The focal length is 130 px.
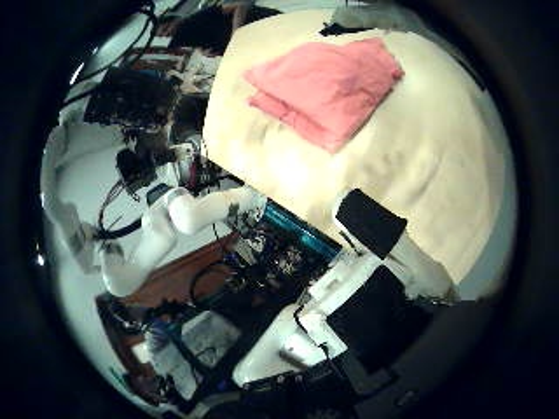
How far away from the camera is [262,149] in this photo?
408 millimetres

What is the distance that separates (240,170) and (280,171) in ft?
0.622

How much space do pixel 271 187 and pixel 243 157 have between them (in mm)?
165

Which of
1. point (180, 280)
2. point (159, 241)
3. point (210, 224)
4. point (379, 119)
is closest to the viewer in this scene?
point (379, 119)

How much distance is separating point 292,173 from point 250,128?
228 millimetres

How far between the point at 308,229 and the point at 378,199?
247 mm

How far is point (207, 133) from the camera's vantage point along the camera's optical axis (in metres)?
0.587

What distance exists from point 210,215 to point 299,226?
0.972ft

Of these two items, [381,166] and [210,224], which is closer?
[381,166]

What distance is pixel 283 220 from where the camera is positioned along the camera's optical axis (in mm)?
499

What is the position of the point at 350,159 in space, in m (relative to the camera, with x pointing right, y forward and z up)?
(0.174, 0.270, 0.108)

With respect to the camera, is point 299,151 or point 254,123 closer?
point 299,151

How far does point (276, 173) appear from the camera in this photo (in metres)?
0.403

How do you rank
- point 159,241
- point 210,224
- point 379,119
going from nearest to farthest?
point 379,119, point 159,241, point 210,224

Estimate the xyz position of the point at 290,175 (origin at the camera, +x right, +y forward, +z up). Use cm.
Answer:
(4.6, 37.6, 8.9)

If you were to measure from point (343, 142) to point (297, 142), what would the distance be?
128 mm

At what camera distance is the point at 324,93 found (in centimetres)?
20.4

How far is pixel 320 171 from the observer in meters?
0.323

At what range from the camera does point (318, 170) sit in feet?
1.061

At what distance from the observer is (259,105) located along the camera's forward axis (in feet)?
0.960

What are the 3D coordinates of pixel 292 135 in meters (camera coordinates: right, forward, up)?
(0.048, 0.338, 0.197)

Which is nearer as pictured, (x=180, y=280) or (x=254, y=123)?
(x=254, y=123)

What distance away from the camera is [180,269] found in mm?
1204
